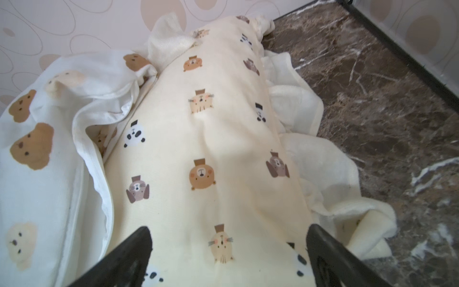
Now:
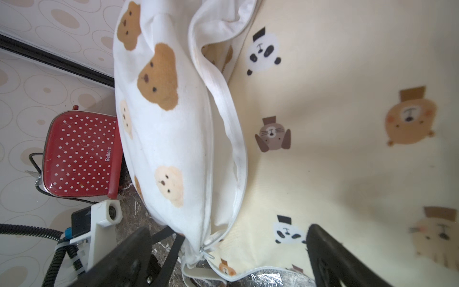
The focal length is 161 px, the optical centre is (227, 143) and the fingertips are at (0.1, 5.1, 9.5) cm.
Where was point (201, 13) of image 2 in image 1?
[88, 107]
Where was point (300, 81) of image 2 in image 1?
[154, 153]
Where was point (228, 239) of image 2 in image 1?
out of view
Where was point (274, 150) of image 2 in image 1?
[138, 200]
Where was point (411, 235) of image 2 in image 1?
[210, 247]
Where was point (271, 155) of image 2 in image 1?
[136, 205]
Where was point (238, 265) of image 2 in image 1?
out of view
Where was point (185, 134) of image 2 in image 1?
[49, 190]
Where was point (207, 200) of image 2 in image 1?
[63, 257]
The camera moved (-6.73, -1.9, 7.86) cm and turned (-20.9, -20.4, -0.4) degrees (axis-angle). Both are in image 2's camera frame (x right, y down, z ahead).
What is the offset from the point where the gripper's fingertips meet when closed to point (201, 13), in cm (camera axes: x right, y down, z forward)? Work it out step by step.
Match in image 1: (88, 107)
Lens distortion: small
With the camera's turn undone = (88, 107) rotated by (20.9, 20.4, 0.4) degrees = (156, 52)
Shift in x = 156 - 201 = -45 px
Pixels from centre = 156 - 227 = -71 px
Depth = (focal length · move right - pixels from centre · move ahead) / shift = (161 · (-6.73) - (-71) · 7.86) / (-45) = (-1083.53 - (-558.06)) / (-45) = -525.47 / (-45) = 11.7 cm
Right of the camera ≈ -1.9 cm
Down from the camera ≈ -8.8 cm
From the fingertips = (right, down, depth) - fingertips = (-1.9, -8.8, 11.7) - (0.1, 5.1, 9.5) = (-2.0, -13.9, 2.2) cm
Is that point where the fingertips would close? no
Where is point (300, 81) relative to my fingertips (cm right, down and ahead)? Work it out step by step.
Match in image 1: (154, 153)
Lens distortion: small
With the camera's turn undone = (154, 153) rotated by (20.9, 20.4, 0.4) degrees = (215, 94)
Shift in x = 215 - 300 = -85 px
Pixels from centre = 215 - 227 = -12 px
Depth = (focal length · move right - pixels from centre · move ahead) / shift = (161 · (-6.73) - (-12) · 7.86) / (-85) = (-1083.53 - (-94.32)) / (-85) = -989.21 / (-85) = 11.6 cm
Right of the camera ≈ 5.2 cm
Down from the camera ≈ -4.1 cm
From the fingertips = (right, down, depth) - fingertips = (5.2, -4.1, 11.6) - (0.1, 5.1, 9.5) = (5.1, -9.2, 2.1) cm
Is that point where the fingertips would close? no
